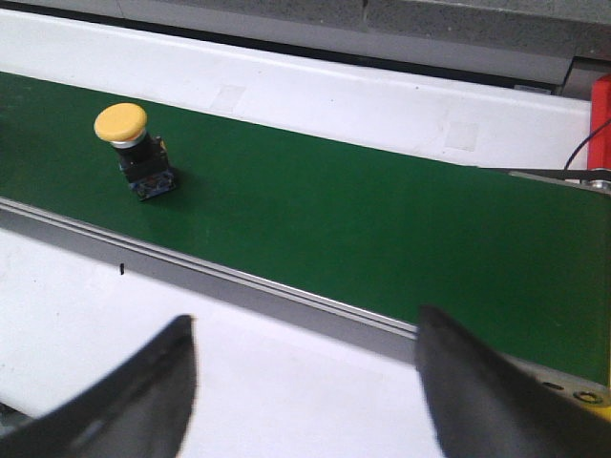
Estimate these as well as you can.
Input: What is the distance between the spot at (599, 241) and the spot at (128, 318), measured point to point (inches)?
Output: Approx. 15 inches.
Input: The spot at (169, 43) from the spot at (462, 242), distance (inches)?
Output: Approx. 20 inches.
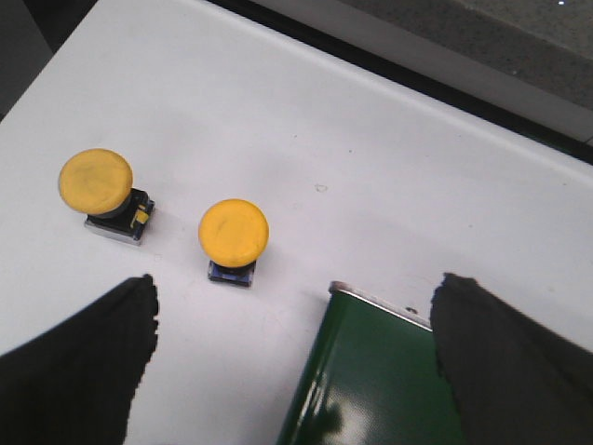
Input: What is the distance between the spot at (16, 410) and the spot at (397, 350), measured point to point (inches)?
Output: Approx. 8 inches.
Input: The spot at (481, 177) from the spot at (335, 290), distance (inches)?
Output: Approx. 7 inches.
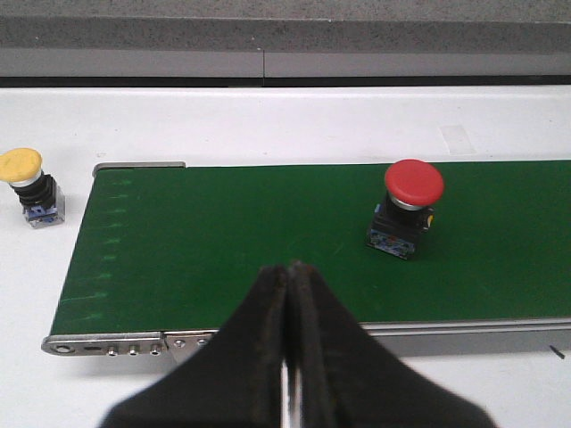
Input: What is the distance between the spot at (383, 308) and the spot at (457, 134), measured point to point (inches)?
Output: Approx. 12 inches.
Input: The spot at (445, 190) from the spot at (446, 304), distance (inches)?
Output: Approx. 4 inches.
